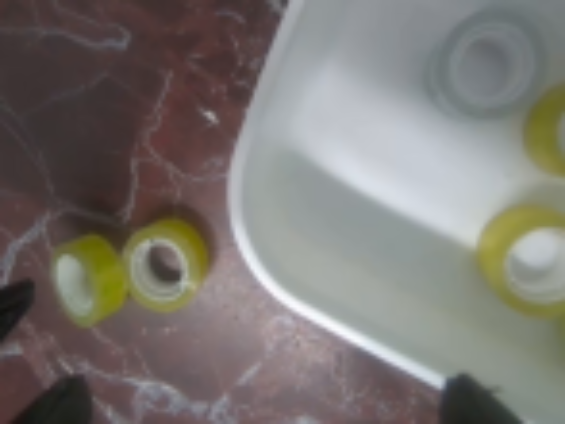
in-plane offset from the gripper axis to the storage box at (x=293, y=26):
Right 10 mm, up 73 mm
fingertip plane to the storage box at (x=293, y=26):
86 mm
